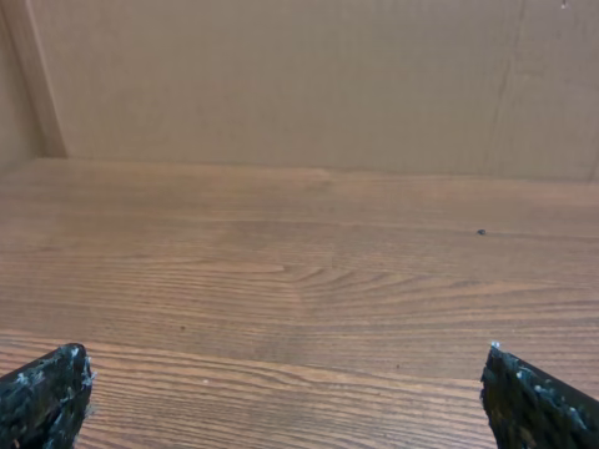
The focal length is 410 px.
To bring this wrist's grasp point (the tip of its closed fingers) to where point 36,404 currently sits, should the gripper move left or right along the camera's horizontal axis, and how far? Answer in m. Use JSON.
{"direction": "left", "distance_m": 0.047}

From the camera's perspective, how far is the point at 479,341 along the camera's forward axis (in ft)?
1.049

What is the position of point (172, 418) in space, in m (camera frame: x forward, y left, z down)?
(0.265, 0.084, 0.128)

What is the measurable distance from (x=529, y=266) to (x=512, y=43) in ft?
0.965

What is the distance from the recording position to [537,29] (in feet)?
1.643

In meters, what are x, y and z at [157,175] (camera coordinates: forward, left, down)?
(0.610, 0.214, -0.075)

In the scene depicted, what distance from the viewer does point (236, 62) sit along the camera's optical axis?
571 millimetres

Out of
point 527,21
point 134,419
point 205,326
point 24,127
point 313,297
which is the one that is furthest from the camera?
point 24,127

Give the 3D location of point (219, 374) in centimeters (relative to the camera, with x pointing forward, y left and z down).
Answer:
(29.5, 5.9, 11.0)

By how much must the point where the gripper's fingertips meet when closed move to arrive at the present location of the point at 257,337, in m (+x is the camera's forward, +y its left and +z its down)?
(0.231, 0.031, 0.057)

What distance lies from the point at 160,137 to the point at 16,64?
0.816ft

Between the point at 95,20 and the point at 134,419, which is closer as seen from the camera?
the point at 134,419

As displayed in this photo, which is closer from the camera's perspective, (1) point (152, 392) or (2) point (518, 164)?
(1) point (152, 392)

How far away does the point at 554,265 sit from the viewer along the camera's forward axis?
0.404 metres

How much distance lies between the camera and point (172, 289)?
379 millimetres

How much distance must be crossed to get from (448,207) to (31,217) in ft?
1.722

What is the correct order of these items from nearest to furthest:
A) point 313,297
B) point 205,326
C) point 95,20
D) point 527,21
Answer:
point 205,326, point 313,297, point 527,21, point 95,20

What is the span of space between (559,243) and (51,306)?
51.2 centimetres

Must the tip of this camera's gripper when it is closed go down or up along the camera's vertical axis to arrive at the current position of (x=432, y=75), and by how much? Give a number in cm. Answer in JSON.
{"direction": "up", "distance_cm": 23.3}

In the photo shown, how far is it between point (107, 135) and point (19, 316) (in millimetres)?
385

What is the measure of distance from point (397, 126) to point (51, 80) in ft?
1.757

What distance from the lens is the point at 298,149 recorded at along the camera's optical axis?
0.619 m

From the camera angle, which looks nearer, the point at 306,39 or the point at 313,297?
the point at 313,297

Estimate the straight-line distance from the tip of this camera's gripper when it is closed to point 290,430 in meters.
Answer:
0.189

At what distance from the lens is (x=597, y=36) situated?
496mm

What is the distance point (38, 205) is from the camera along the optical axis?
534 mm

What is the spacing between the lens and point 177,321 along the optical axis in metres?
0.343
